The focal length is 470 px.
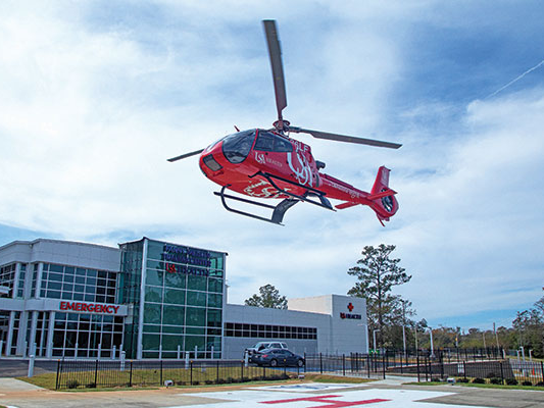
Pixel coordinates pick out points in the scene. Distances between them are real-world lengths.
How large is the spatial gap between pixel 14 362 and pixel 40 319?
19.4ft

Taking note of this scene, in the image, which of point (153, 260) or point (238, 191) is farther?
point (153, 260)

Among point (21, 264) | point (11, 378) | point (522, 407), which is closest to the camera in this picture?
point (522, 407)

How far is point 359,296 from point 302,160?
59903 mm

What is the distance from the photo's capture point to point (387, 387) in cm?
2096

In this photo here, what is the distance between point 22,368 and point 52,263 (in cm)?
1068

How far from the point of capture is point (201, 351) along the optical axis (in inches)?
1497

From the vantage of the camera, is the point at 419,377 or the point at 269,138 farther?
the point at 419,377

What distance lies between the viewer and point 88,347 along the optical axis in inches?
1318

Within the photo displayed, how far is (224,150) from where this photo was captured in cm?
1367

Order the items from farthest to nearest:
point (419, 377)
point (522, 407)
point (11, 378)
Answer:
point (419, 377), point (11, 378), point (522, 407)

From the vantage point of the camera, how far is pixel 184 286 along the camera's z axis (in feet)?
124

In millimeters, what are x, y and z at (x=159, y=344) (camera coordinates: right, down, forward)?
(-8279, 10357, 35208)

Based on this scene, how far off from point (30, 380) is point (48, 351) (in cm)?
1251

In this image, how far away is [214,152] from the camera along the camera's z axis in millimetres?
13808

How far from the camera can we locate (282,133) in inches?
614

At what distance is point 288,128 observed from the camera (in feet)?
50.9

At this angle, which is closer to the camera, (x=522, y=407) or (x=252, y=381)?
(x=522, y=407)

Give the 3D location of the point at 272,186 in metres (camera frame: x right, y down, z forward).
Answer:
(0.00, -0.57, 15.04)

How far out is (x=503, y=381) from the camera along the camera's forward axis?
71.5 feet

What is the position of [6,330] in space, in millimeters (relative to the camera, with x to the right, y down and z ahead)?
(-18075, 8656, 32786)

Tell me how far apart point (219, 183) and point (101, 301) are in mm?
25175

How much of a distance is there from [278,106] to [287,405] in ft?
29.5
